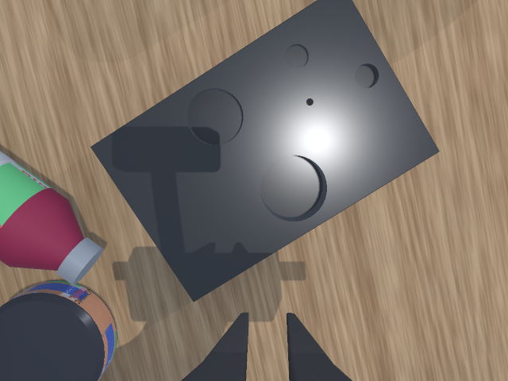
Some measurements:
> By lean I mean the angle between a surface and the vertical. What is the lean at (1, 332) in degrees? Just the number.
90
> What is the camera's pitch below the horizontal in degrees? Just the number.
84
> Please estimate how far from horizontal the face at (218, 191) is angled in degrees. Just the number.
0
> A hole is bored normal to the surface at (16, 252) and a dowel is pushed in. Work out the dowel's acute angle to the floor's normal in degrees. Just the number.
33
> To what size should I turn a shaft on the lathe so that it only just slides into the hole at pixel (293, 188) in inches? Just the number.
2
